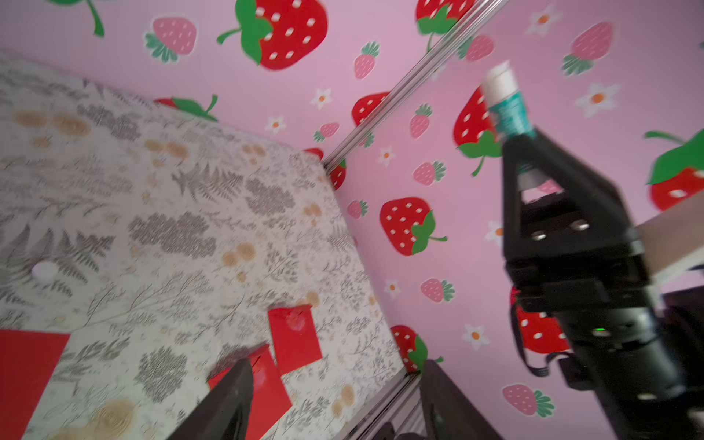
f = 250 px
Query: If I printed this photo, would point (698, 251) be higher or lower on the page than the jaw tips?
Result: higher
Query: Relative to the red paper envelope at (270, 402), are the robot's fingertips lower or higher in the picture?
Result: higher
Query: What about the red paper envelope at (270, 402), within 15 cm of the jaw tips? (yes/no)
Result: no
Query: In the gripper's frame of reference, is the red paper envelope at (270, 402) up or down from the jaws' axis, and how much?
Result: 31.8 cm down
